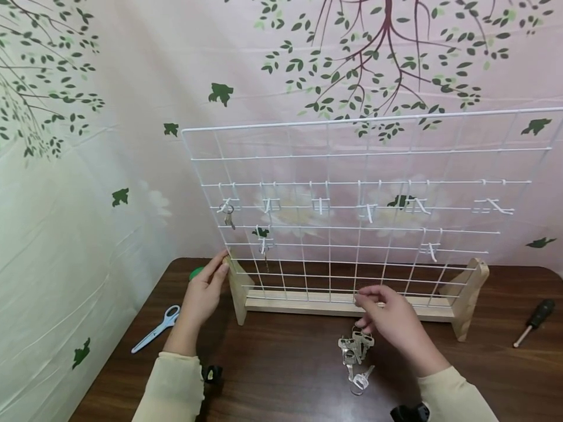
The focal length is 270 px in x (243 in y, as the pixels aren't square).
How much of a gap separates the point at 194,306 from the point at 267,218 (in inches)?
11.18

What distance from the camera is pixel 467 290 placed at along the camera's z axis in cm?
49.8

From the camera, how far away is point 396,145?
1.485 feet

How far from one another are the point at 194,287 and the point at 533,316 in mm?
684

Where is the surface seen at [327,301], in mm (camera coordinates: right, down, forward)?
(103, 224, 604)

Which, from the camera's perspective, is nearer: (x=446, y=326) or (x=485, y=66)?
(x=485, y=66)

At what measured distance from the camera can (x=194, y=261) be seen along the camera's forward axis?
33.96 inches

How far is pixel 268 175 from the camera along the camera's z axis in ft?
1.772

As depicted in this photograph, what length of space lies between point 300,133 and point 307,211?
197 mm

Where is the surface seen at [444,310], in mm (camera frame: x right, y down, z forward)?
(341, 230, 567)

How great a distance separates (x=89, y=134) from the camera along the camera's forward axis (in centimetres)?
51.0

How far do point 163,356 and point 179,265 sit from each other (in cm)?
40.8

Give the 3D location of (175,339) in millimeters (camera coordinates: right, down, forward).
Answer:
(-173, 234, 442)

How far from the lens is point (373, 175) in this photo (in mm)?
497

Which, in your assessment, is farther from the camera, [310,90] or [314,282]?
[314,282]

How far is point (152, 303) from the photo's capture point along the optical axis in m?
0.689

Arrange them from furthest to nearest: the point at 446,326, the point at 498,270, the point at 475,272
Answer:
the point at 498,270, the point at 446,326, the point at 475,272

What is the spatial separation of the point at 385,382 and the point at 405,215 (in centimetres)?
34.8

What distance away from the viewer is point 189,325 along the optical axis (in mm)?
451

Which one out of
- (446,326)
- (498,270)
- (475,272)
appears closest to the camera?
(475,272)

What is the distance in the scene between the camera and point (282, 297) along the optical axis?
2.031 ft

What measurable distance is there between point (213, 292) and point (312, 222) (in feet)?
0.886
